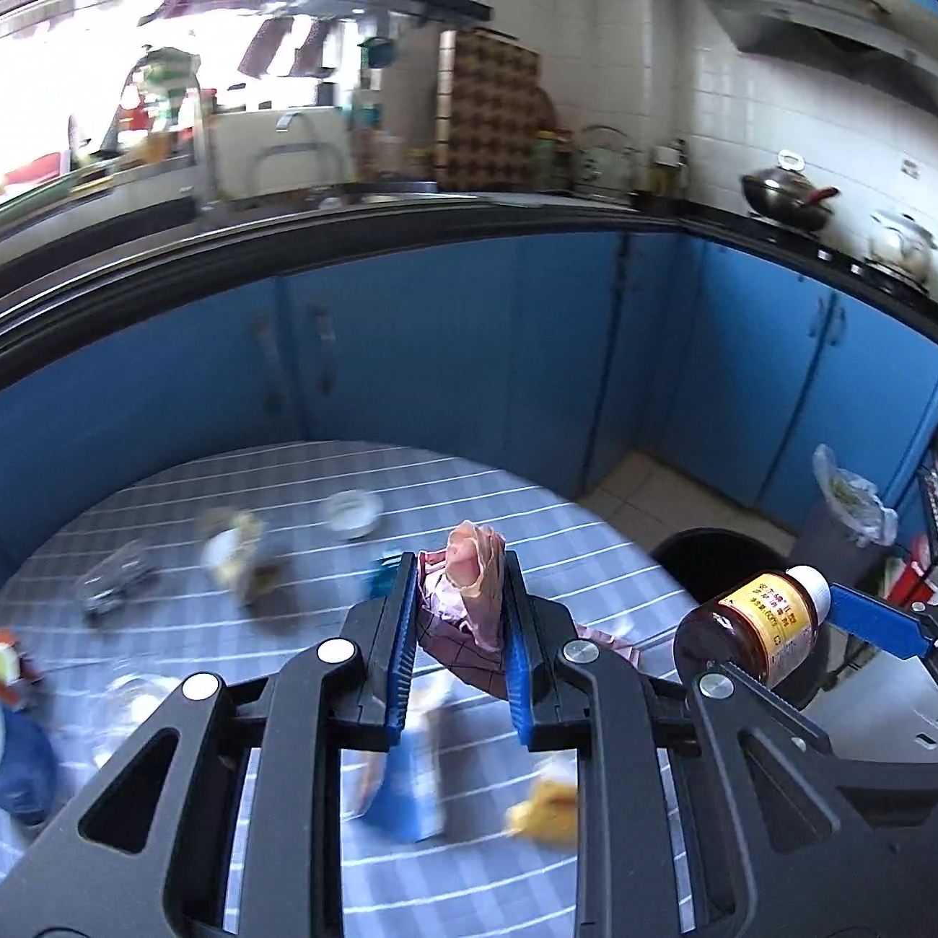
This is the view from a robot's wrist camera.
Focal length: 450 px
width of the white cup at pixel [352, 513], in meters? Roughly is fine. It's about 0.05 m across.
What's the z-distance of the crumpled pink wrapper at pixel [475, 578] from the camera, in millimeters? The crumpled pink wrapper at pixel [475, 578] sits about 101 mm away.
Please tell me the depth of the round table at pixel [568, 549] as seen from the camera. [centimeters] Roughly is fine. 30 cm.
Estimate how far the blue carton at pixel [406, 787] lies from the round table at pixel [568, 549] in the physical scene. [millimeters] Best guess: 191 mm.
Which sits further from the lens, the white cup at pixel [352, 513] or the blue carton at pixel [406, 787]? I'd go with the white cup.
